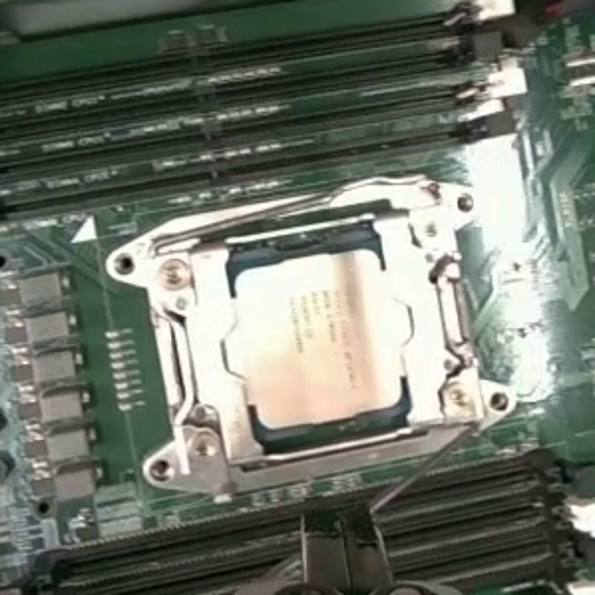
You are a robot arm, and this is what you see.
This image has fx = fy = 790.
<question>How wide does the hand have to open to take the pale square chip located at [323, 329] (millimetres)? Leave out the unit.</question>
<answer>49</answer>
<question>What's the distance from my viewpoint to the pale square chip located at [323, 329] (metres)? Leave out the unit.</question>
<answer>0.207</answer>
